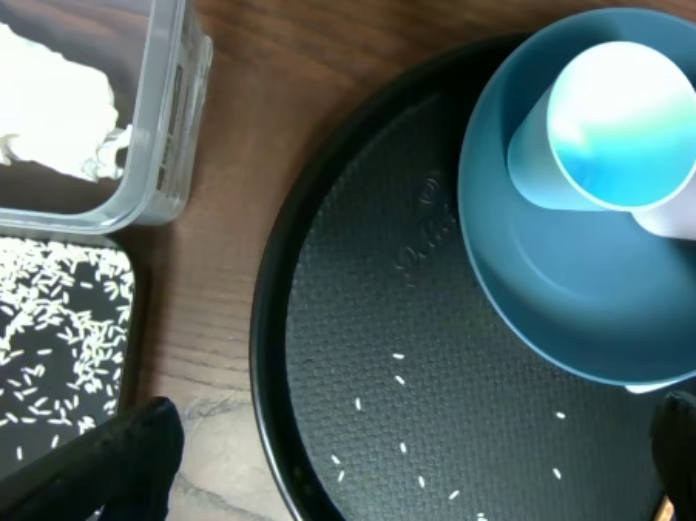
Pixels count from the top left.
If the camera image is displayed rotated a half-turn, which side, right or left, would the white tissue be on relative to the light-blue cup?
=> right
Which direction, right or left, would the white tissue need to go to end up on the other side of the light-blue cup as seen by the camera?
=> right
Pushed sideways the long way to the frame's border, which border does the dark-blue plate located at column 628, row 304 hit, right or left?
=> left
